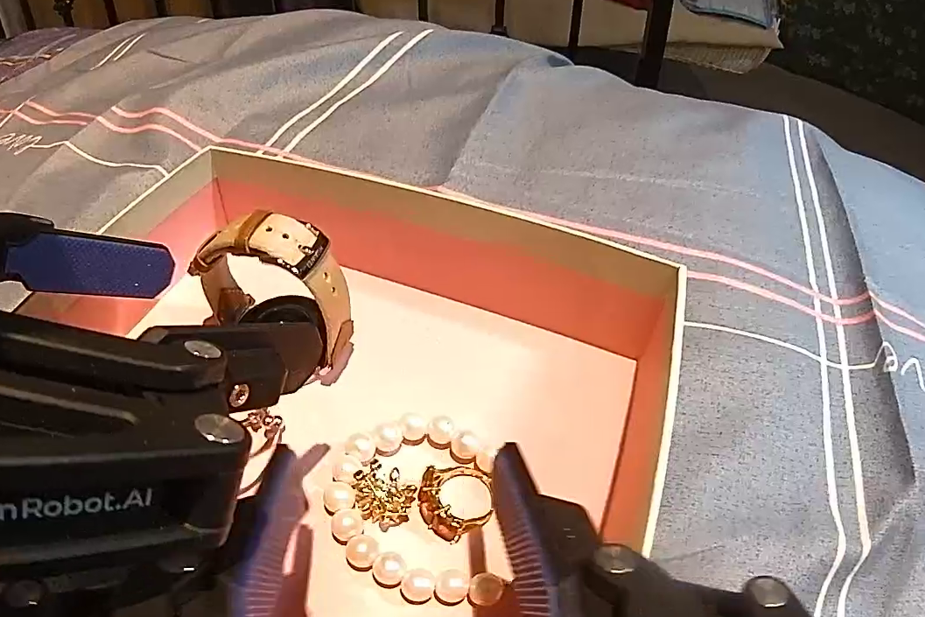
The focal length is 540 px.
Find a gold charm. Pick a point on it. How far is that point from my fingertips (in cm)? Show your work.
Where the fingertips would meet: pixel (395, 467), depth: about 12.9 cm
Gold charm: pixel (381, 501), depth: about 15.8 cm
Ahead = object depth - fingertip depth = 15.8 - 12.9 = 2.9 cm
Right of the fingertips: about -0.4 cm
Down from the fingertips: about 1.9 cm
Straight-line distance = sqrt(ahead^2 + right^2 + down^2) = sqrt(2.9^2 + (-0.4)^2 + 1.9^2) = 3.5 cm
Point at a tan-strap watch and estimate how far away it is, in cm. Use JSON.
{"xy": [279, 240], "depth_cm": 15.9}
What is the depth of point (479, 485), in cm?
16.2
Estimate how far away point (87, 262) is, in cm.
14.3
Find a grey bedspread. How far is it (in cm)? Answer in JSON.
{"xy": [843, 283], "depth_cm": 20.6}
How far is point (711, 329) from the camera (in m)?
0.197
